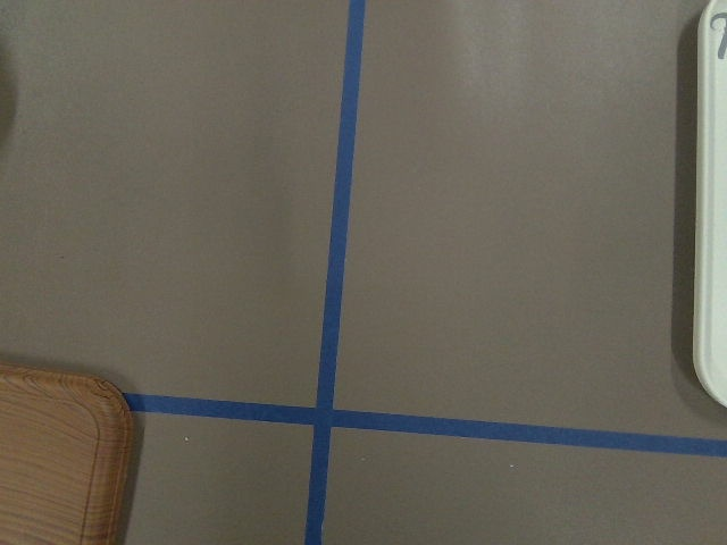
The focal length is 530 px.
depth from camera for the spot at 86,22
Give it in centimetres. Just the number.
32.7
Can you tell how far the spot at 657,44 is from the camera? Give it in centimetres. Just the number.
33.5
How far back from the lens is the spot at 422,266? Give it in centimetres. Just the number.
31.9
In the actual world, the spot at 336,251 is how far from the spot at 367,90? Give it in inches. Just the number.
4.0
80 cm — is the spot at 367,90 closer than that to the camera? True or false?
true
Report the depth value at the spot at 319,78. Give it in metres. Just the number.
0.328
